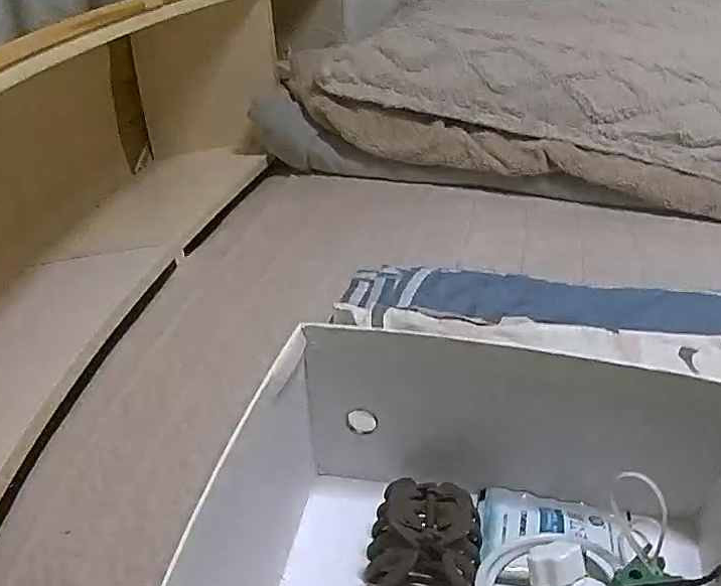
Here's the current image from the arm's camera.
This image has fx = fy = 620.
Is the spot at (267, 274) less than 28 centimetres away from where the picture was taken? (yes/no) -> No
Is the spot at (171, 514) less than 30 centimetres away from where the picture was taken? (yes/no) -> No
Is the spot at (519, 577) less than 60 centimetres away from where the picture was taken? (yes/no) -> Yes
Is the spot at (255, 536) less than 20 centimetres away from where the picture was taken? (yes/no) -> No
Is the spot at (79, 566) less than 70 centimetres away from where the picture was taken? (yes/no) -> Yes
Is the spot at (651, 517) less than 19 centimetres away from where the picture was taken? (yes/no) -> No
